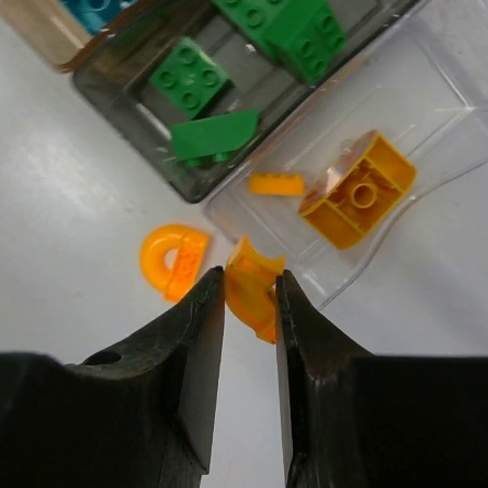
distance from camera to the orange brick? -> The depth is 23.2cm.
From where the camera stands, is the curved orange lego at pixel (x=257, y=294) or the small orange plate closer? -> It's the curved orange lego.
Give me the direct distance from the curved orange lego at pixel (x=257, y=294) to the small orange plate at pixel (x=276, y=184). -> Close to 14.4cm.
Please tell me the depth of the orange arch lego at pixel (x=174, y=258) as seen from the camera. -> Its depth is about 27.3cm.
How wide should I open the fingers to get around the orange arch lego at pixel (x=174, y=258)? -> Maybe 3.9cm.
